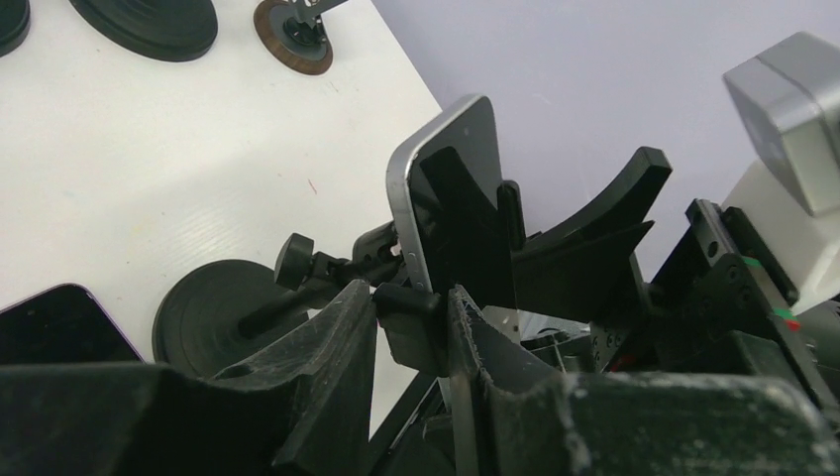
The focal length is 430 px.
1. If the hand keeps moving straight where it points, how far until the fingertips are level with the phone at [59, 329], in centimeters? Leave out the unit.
3.4
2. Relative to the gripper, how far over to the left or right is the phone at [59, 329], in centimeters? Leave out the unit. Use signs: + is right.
-21.0
